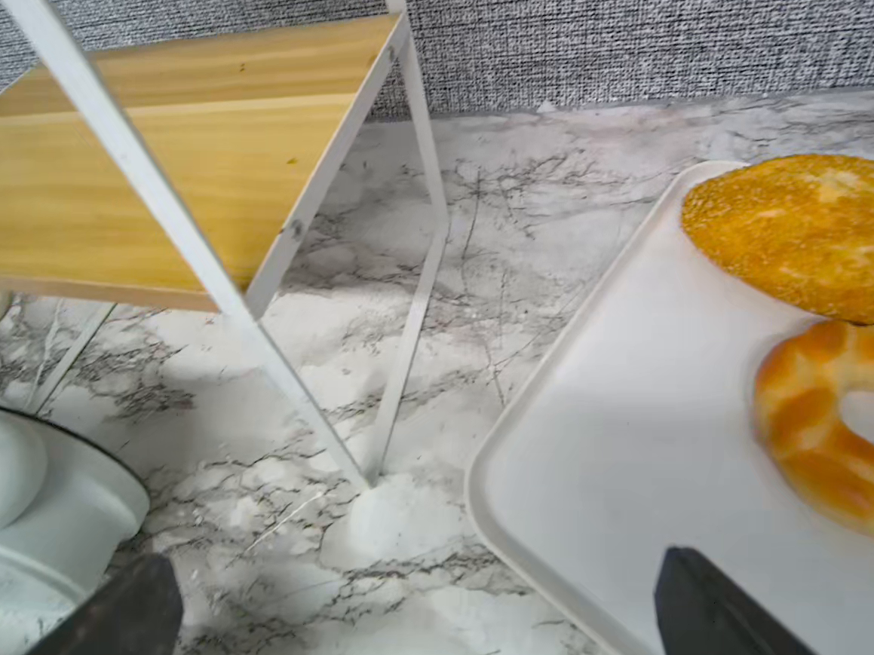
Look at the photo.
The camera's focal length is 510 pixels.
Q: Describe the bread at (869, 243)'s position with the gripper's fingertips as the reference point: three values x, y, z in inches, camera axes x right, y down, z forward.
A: 9.1, -3.0, 6.4
